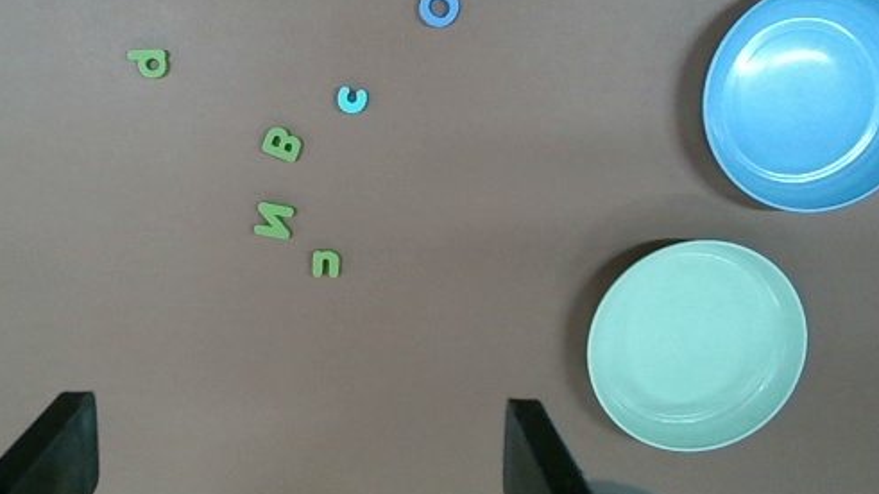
(1) Scanning sideways across the image, starting from which edge, right or left, would the green plate at (695, 342) turn up sooner?
Solution: right
(2) Where, right or left, would the green plate at (695, 342) be in a top-bottom flipped copy of the picture?
Solution: right
